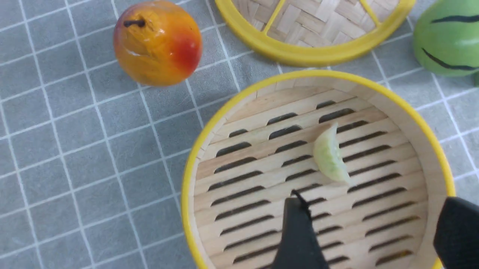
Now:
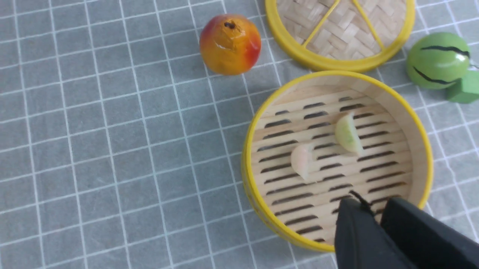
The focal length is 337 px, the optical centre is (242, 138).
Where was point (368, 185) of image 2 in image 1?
[365, 224]
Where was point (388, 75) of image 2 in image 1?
[388, 59]
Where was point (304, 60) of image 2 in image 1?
[267, 52]
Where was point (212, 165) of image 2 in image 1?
[155, 209]
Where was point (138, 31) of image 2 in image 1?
[46, 37]
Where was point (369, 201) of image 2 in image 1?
[365, 249]
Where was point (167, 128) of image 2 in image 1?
[92, 165]
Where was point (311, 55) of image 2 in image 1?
[275, 44]
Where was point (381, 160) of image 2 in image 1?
[383, 188]
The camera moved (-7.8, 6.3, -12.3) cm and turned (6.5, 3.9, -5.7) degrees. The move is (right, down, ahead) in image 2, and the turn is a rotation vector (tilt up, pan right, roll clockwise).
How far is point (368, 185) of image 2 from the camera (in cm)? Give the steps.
In image 1: (365, 224)
Lens distortion: small
With the camera's turn undone = (365, 224) rotated by (-6.5, -3.9, 5.7) degrees = (333, 275)
Shift in y = 275 - 185 = 90 px
Pixels from centre = 275 - 138 = 137 px
Depth = (focal length * move down - pixels from centre * move ahead) / shift = (337 * 6.3 - 137 * (-12.3)) / 90 = (2123.1 - (-1685.1)) / 90 = 3808.2 / 90 = 42.3 cm
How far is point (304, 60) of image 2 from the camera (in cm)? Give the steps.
In image 1: (267, 52)
Lens distortion: small
With the camera's turn undone = (267, 52) rotated by (-6.5, -3.9, 5.7) degrees = (250, 94)
Shift in x = 250 - 304 = -54 px
Pixels from centre = 250 - 242 = 8 px
Depth = (focal length * move right - pixels from centre * move ahead) / shift = (337 * (-7.8) - 8 * (-12.3)) / (-54) = (-2628.6 - (-98.4)) / (-54) = -2530.2 / (-54) = 46.9 cm
